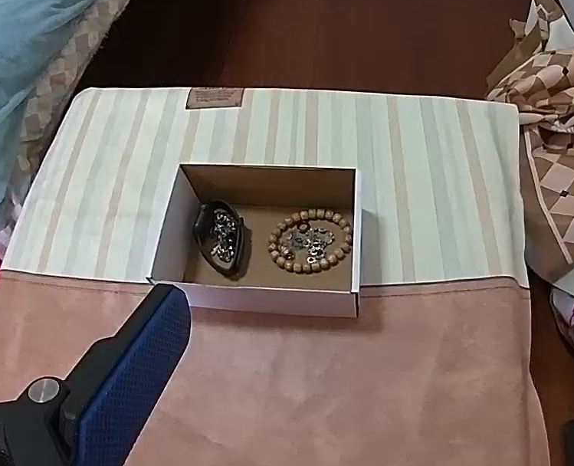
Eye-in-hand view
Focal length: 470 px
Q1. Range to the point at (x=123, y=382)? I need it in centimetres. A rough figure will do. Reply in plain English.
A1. Relative to the camera, the point at (x=123, y=382) sits at a depth of 9 cm.

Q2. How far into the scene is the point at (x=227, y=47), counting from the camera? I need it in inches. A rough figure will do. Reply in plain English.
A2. The distance between the lens and the point at (x=227, y=47) is 51 in.

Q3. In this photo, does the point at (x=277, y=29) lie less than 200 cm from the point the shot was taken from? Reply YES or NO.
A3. YES

